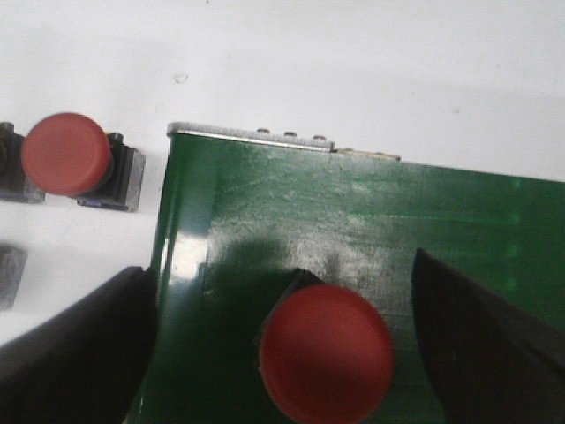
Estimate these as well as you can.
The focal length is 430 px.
Query: Before grasping the red button at (65,150), should you move the gripper right?
Result: nope
Query: Please report the up or down distance, in the wrist camera image, between the gripper's pointing line and the red button at (65,150). Give it in centimeters. Just the number. Count down as positive.
Result: -2.0
Query: Still short of the red button at (65,150) after the jaws advance 6.2 cm straight ahead?
Result: yep
